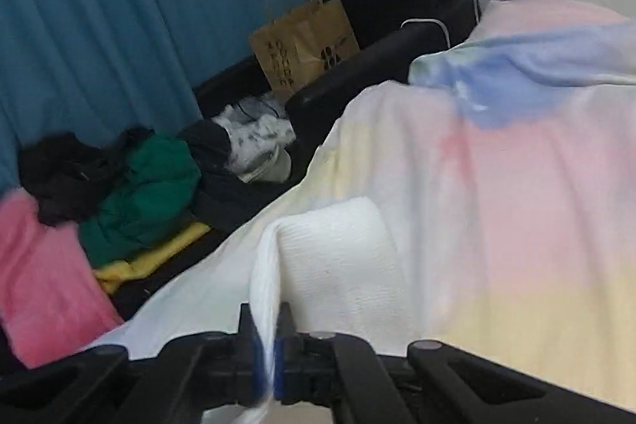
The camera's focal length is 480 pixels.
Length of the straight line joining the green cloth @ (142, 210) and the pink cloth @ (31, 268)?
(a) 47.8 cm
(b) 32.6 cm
(b)
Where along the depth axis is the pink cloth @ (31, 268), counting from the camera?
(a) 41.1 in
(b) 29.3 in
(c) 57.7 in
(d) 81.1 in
(a)
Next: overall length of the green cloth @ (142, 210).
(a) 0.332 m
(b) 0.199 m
(a)
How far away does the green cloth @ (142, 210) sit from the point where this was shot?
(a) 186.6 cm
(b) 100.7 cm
(b)
